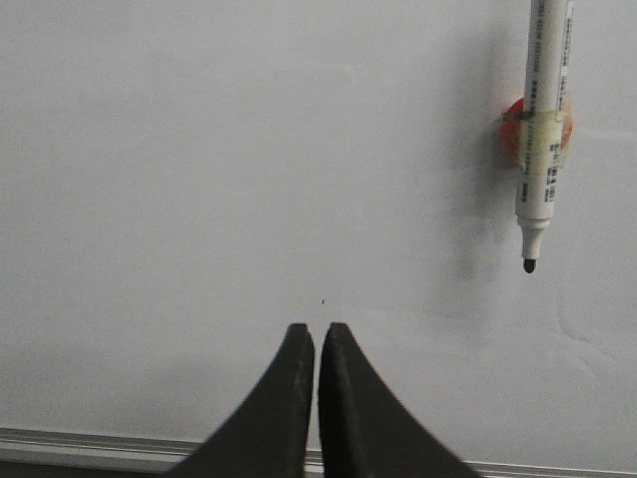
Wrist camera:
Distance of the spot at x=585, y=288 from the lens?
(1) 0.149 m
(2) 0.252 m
2
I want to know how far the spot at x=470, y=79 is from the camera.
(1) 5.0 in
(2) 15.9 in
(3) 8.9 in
3
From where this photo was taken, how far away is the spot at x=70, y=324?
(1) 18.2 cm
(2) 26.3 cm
2
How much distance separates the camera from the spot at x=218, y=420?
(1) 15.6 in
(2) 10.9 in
2
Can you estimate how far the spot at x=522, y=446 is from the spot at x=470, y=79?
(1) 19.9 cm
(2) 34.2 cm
1
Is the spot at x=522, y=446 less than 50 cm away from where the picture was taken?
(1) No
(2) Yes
2
